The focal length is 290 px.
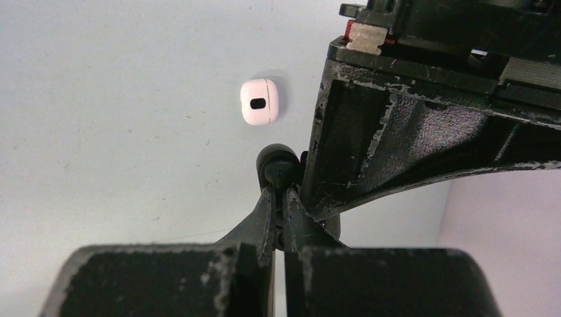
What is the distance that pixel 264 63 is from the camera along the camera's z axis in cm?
34.8

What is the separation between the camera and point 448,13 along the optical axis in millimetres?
71

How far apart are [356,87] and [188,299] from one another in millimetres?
86

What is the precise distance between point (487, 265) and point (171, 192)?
0.533 m

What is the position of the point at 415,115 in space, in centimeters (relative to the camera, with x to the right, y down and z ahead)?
(4.7, -1.5, 9.9)

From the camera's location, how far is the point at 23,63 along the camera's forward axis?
26.0 centimetres

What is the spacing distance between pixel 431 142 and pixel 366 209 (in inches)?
15.39

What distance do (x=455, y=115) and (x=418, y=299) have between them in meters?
0.084

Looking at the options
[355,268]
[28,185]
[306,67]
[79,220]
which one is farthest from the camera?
[306,67]

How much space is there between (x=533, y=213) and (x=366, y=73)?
0.514m

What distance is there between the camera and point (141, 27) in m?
0.289

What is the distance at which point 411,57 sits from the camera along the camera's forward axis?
85 millimetres

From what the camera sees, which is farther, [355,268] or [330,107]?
[330,107]

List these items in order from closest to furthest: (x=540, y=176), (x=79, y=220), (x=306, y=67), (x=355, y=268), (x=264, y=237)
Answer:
(x=355, y=268) < (x=264, y=237) < (x=79, y=220) < (x=306, y=67) < (x=540, y=176)

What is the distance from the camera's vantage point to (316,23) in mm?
361

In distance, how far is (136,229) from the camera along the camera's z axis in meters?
0.337

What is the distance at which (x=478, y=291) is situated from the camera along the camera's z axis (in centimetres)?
3.1

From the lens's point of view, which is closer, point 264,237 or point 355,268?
point 355,268

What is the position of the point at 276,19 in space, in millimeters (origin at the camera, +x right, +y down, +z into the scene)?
(-5, -164, 340)

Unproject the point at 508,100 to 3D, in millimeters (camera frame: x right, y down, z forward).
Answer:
(66, -17, 82)

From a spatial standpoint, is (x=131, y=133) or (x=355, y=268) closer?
(x=355, y=268)

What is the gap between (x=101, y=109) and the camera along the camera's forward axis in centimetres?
29.3
